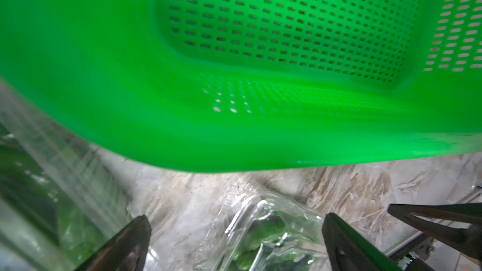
Operator: Is the robot's tool lined up with the green basket at pixel 210,63, allowing 3 centimeters of error? (yes/no)
Robot: No.
Operator: After a 20 centimeters push forward along its pointing axis, is the end effector still shy of the green basket at pixel 210,63? (yes/no)
Robot: No.
